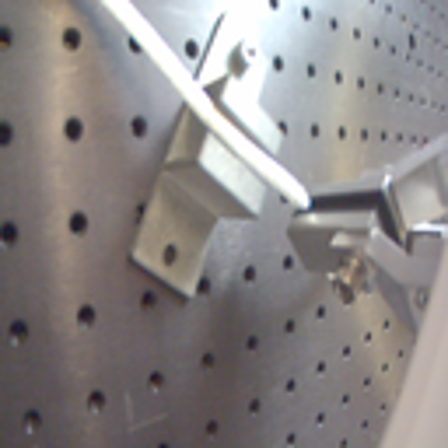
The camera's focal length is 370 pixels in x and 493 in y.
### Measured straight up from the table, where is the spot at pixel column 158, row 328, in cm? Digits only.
0.0

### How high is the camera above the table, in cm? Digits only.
12.7

